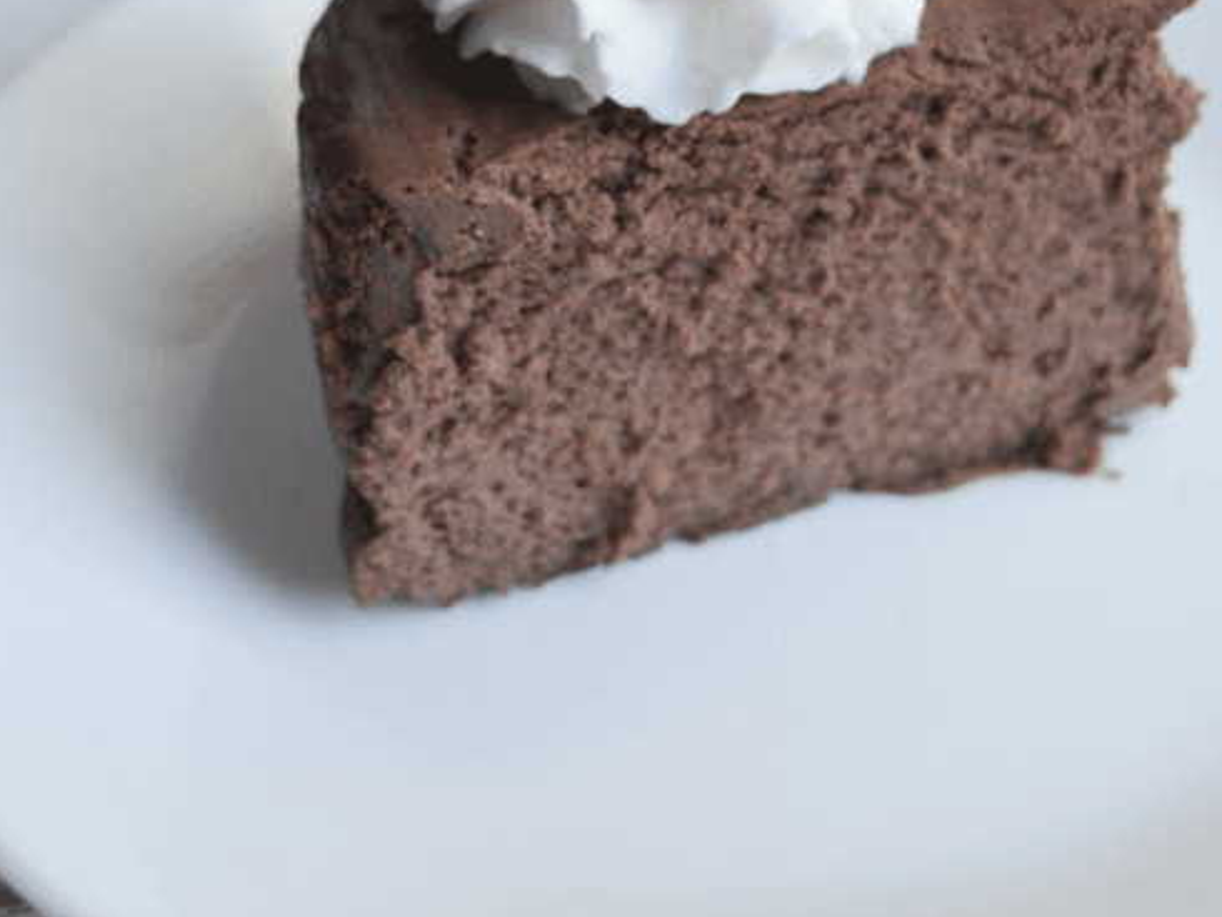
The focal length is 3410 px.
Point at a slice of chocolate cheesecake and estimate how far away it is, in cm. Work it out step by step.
Location: (738, 278)
Endpoints: (323, 363), (1160, 186)
Span in the image = √((1160 - 323)² + (363 - 186)²) = 856 px
Physical span ≈ 9.4 cm
Depth = focal length × physical span / span in the image = 3410 × 9.4 / 856 = 37.4 cm
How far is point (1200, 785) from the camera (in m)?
0.347
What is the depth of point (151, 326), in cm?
38.4
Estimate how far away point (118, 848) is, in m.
0.335
